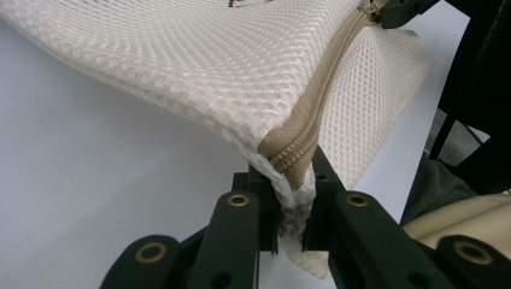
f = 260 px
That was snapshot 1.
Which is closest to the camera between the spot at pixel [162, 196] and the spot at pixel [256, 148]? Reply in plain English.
Depth-wise, of the spot at pixel [162, 196] and the spot at pixel [256, 148], the nearer is the spot at pixel [256, 148].
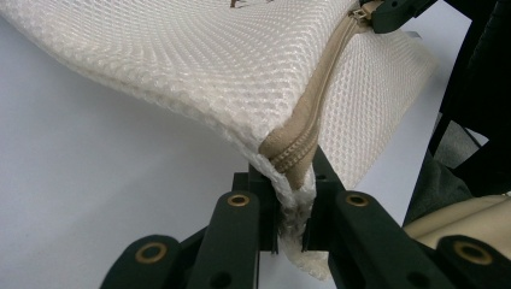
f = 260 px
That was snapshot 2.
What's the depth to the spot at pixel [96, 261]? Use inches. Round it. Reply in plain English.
The depth of the spot at pixel [96, 261] is 4 in.
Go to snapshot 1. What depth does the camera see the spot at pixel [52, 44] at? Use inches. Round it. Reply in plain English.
From the look of it, the spot at pixel [52, 44] is 4 in from the camera.
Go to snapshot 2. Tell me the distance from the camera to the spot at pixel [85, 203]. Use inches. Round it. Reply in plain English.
The spot at pixel [85, 203] appears at a camera distance of 4 in.
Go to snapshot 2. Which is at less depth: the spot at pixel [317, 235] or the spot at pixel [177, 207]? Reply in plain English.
When the spot at pixel [317, 235] and the spot at pixel [177, 207] are compared by distance to the camera, the closer is the spot at pixel [317, 235].
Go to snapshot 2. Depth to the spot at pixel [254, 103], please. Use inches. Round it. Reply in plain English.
Relative to the camera, the spot at pixel [254, 103] sits at a depth of 3 in.
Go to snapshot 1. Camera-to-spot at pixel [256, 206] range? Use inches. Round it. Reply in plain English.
The depth of the spot at pixel [256, 206] is 3 in.
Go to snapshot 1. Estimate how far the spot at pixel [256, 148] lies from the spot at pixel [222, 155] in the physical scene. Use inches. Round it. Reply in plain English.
The vector from the spot at pixel [222, 155] to the spot at pixel [256, 148] has a length of 2 in.
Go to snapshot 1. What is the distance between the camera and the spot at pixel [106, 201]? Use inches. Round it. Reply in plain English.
From the lens, the spot at pixel [106, 201] is about 4 in away.
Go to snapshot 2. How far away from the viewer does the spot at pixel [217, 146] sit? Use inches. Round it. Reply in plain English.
The spot at pixel [217, 146] sits 5 in from the camera.
